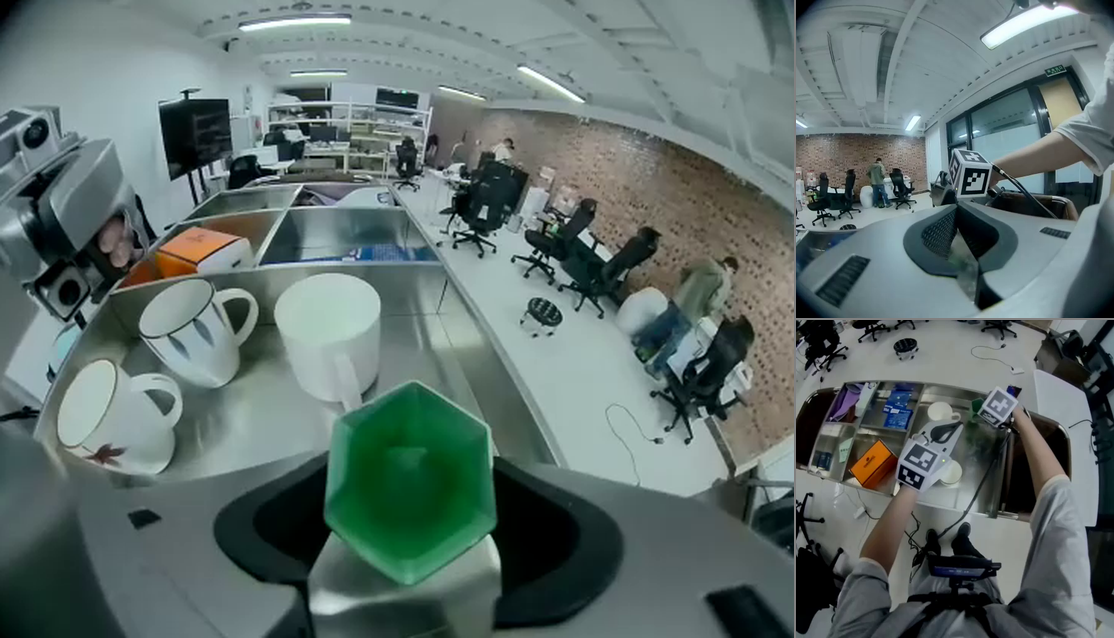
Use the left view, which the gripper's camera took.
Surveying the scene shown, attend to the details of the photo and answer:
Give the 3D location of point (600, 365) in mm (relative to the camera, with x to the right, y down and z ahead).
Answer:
(1948, 404, 1696)

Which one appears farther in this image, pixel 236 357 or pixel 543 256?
pixel 543 256

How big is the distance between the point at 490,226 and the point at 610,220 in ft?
6.699

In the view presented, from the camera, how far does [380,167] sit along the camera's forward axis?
5.354 meters

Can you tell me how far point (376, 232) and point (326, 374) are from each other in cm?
34.0

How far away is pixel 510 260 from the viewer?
9.695 ft

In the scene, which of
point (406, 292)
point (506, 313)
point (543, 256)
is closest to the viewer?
point (406, 292)

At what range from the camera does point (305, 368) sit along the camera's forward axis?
0.598 feet

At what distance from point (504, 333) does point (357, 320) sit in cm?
202.2

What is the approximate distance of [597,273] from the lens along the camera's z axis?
2032mm

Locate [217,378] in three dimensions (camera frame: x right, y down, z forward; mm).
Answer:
(-190, 58, 206)

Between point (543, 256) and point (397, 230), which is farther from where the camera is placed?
point (543, 256)

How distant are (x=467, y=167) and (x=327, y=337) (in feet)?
22.897

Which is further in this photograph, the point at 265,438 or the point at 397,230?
the point at 397,230

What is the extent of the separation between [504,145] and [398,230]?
15.212 feet

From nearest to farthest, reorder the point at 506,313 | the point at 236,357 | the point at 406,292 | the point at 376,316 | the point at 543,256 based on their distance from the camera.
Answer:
the point at 376,316
the point at 236,357
the point at 406,292
the point at 506,313
the point at 543,256

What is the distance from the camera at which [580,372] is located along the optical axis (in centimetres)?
164.0

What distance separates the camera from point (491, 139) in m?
4.514

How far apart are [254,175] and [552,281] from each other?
3.391 m

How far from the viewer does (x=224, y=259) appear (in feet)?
0.898

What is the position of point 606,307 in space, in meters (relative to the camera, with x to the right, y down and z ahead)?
(2.780, -0.226, 2.383)

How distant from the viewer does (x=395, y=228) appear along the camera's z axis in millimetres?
446

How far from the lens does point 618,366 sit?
1.692 m
